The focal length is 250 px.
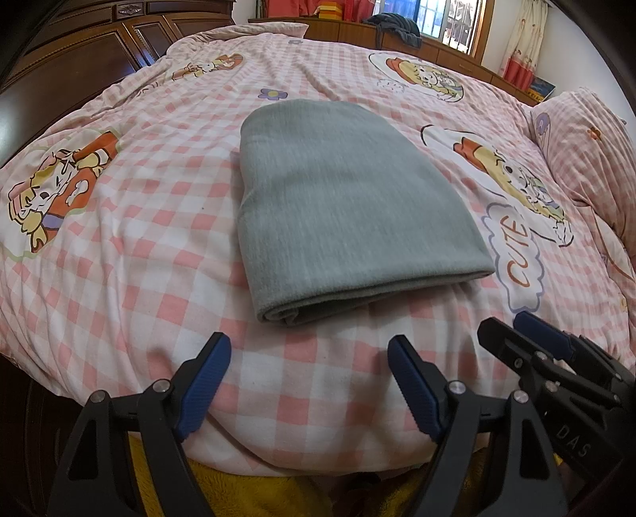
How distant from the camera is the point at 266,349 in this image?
0.117 m

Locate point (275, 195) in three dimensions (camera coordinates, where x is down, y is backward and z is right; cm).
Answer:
(-4.5, -13.7, -1.9)

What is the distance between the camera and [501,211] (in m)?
0.203

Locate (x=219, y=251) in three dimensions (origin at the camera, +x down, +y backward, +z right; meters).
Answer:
(-0.012, -0.143, -0.054)

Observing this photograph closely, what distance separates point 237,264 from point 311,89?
431 millimetres

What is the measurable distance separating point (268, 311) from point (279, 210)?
5.8 cm

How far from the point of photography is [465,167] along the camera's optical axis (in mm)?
253

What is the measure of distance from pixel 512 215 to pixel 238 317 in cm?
29.1

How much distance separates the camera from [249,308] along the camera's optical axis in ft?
0.415

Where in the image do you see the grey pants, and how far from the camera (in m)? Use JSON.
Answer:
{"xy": [350, 206], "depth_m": 0.136}

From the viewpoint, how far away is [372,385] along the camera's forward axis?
113 millimetres

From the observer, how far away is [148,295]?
121 millimetres

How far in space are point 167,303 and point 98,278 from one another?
0.072 meters

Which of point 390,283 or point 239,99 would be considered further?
point 239,99

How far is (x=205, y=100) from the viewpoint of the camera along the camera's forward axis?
1.041ft

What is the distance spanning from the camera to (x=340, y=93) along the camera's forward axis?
14.65 inches

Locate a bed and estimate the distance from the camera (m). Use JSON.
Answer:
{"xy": [119, 254], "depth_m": 0.134}

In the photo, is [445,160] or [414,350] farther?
[445,160]

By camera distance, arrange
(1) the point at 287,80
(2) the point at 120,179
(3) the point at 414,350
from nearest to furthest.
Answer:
(3) the point at 414,350 → (2) the point at 120,179 → (1) the point at 287,80
